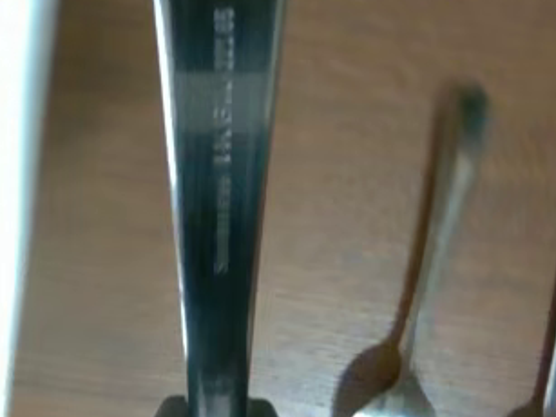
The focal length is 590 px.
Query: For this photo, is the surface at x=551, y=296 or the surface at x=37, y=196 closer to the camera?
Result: The surface at x=37, y=196
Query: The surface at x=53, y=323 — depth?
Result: 24.7 centimeters
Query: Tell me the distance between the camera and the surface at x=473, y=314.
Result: 27.1 centimeters
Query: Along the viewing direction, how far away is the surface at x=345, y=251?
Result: 25.9 centimeters
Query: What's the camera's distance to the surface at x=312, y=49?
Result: 24.4 centimeters
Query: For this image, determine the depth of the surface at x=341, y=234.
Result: 25.8 centimeters
